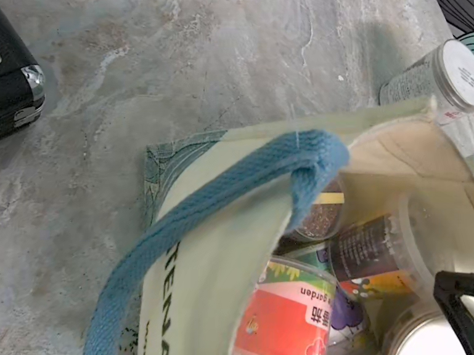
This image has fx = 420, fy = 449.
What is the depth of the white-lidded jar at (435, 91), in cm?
49.2
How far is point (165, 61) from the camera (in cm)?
40.0
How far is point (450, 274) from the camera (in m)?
0.23
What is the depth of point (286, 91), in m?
0.47
